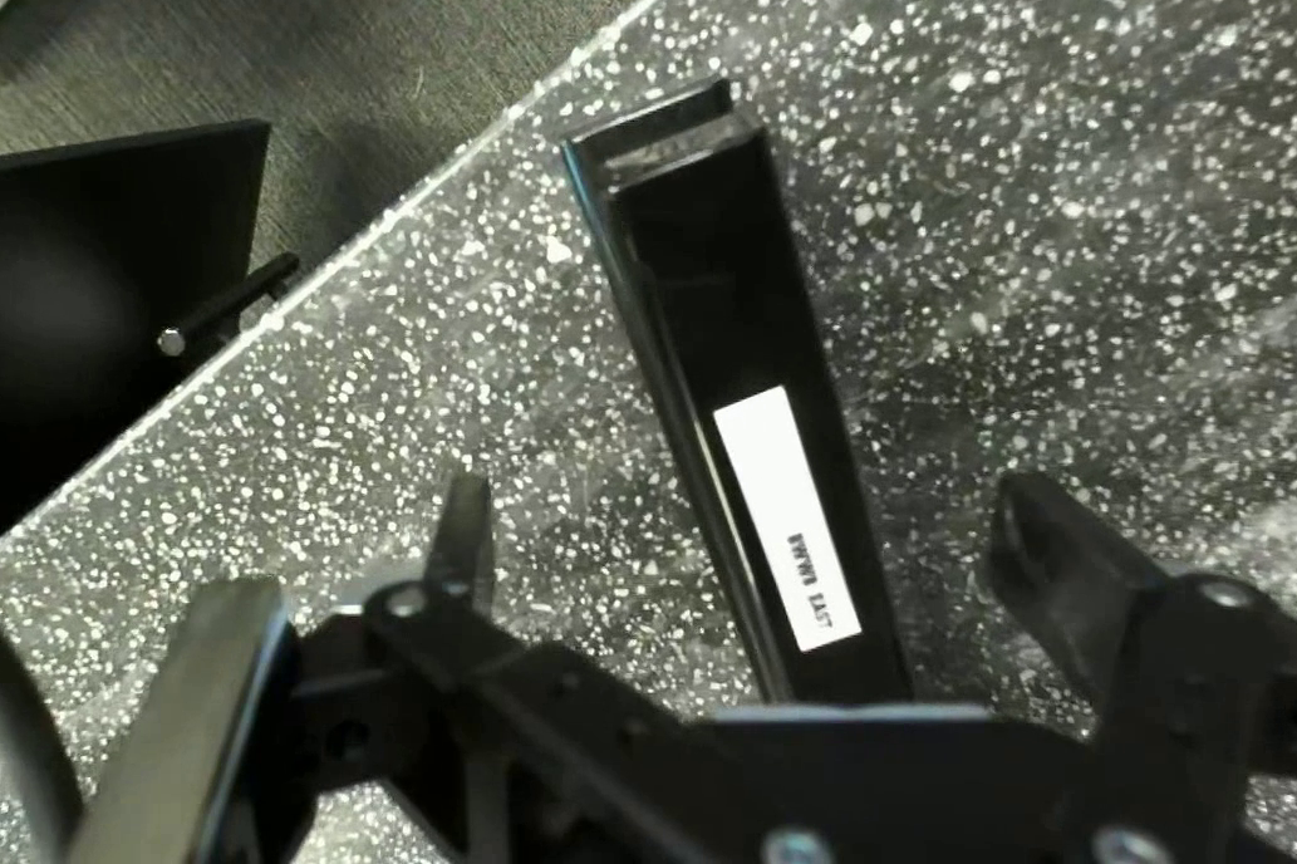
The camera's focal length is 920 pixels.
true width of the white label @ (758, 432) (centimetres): 1.3
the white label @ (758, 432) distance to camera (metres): 0.171
